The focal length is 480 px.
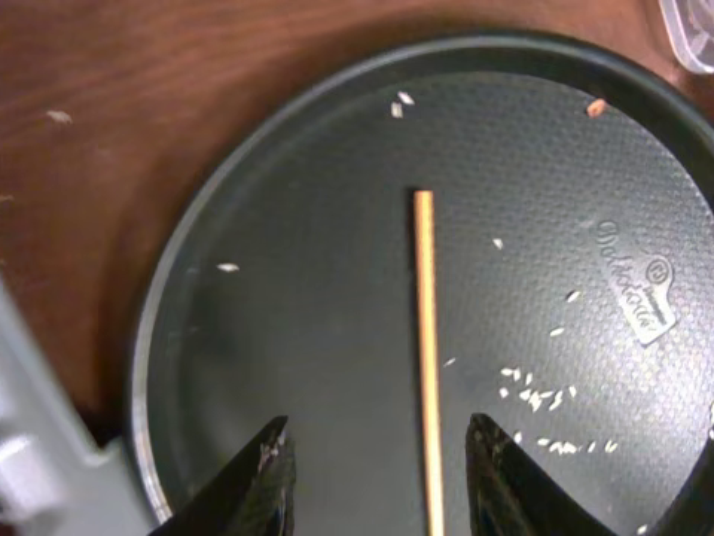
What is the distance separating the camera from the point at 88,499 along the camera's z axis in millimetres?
205

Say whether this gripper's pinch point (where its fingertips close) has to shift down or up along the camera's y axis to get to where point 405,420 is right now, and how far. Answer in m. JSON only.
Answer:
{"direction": "down", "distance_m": 0.051}

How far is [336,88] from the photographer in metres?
0.225

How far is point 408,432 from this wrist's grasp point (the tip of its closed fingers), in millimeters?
184

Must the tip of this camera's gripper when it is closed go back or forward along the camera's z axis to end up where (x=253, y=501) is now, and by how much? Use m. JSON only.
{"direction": "back", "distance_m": 0.028}

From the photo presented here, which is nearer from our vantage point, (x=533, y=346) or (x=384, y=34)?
(x=384, y=34)

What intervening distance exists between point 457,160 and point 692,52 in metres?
0.145

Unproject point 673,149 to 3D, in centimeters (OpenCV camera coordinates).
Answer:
(17.5, -6.6, 25.7)

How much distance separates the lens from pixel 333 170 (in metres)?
0.241

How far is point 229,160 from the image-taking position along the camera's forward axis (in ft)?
0.717

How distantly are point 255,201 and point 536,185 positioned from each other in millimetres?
147

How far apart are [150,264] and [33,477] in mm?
99

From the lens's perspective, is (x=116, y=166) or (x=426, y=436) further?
(x=426, y=436)

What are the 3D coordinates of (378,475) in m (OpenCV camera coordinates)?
(0.012, 0.117, 0.270)

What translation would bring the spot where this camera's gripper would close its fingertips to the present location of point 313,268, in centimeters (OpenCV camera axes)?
(-2.6, -3.4, 15.3)

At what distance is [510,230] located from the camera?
25.6 centimetres

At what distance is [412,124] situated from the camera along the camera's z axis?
241mm

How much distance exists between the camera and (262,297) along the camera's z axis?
247 mm

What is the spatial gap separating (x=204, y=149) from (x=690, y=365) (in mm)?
304

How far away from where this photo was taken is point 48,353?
0.241m

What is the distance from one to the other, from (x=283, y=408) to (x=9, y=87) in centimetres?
19.7

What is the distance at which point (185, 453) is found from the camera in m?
0.253

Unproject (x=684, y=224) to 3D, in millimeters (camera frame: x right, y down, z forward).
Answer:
(189, -25, 267)

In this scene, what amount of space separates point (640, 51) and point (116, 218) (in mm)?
285
